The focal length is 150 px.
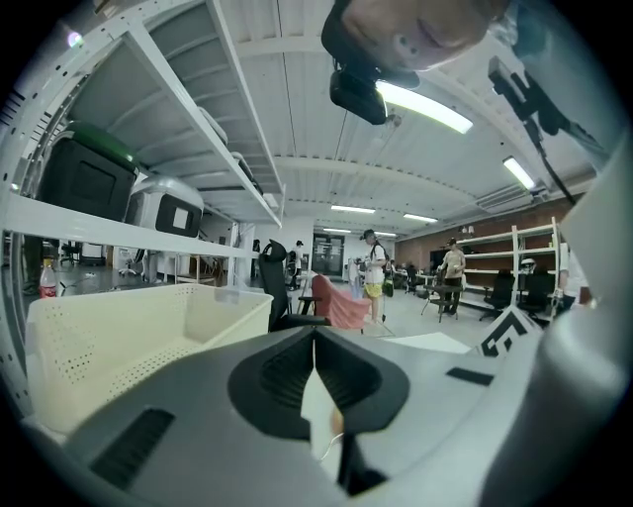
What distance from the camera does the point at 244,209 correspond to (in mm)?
1242

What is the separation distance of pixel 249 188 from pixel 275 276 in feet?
2.249

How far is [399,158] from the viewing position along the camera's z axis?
2148 mm

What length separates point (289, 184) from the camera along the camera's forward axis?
3.455m

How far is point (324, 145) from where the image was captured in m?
2.094

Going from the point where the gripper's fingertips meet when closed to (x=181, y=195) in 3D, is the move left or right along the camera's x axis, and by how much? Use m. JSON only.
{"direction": "left", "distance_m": 0.548}

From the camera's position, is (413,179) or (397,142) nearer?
(397,142)

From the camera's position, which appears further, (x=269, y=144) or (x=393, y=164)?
(x=393, y=164)

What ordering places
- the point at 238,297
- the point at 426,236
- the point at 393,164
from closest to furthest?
the point at 238,297, the point at 393,164, the point at 426,236

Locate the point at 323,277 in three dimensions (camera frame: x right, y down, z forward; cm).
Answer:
(8.9, 24.7, 152.9)

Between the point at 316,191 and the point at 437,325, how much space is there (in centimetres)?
400.1

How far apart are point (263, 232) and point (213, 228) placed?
1.663 metres

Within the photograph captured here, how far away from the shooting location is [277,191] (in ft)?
5.753

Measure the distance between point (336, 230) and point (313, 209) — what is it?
1.025 meters

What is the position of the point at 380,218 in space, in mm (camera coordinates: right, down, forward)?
(2099, -1152, 4522)

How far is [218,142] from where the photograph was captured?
1.452 feet

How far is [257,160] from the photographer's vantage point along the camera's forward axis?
114.4cm

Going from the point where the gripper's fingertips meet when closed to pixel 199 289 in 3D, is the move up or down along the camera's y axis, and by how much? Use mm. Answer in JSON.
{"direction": "down", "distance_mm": 39}

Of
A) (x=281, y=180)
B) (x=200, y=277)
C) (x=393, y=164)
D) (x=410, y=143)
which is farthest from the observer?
(x=281, y=180)

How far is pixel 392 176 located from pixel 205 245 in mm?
3129

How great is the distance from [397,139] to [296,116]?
1.483 m

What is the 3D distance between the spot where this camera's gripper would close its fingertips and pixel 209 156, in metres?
0.830

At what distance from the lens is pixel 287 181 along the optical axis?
10.847 ft

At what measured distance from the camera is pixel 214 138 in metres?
0.411

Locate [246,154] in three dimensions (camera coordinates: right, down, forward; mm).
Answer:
(-576, -834, 1056)

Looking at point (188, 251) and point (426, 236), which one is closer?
point (188, 251)

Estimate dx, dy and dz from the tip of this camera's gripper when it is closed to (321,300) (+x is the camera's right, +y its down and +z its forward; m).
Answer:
(0.058, 0.411, 1.335)
